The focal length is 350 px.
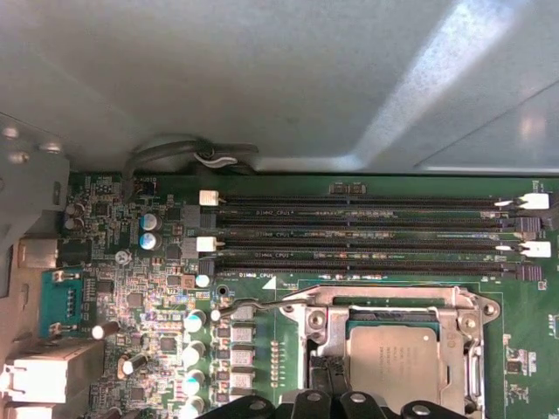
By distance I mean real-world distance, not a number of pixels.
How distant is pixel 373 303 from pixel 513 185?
0.293 ft

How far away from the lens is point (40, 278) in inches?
6.31

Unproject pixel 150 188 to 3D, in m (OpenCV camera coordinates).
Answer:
(-0.065, -0.013, 0.173)

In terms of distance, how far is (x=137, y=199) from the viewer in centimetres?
17.3

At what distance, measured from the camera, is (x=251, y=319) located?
0.542 feet

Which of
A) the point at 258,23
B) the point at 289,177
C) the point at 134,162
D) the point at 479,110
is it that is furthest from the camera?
the point at 289,177

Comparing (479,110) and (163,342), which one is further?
(163,342)

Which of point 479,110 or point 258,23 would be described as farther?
point 479,110

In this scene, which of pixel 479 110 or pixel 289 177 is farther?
pixel 289 177

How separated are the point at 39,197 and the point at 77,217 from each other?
0.170 feet

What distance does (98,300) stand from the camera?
0.562ft

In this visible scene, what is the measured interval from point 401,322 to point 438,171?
7.3 centimetres

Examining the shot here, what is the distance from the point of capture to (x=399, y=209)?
167mm

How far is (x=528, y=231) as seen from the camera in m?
0.149

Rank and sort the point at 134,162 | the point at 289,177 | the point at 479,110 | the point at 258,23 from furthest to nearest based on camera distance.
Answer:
the point at 289,177, the point at 134,162, the point at 479,110, the point at 258,23

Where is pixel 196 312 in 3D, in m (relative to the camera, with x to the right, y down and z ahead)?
(-0.040, 0.047, 0.165)

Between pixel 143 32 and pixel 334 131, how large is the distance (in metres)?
0.071

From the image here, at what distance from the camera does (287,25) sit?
0.208ft

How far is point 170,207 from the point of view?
173 millimetres

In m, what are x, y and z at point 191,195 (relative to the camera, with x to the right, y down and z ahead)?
(-0.044, -0.010, 0.173)

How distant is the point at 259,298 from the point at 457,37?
135 millimetres

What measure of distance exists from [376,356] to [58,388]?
0.137 m

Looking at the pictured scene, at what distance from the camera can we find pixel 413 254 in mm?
165
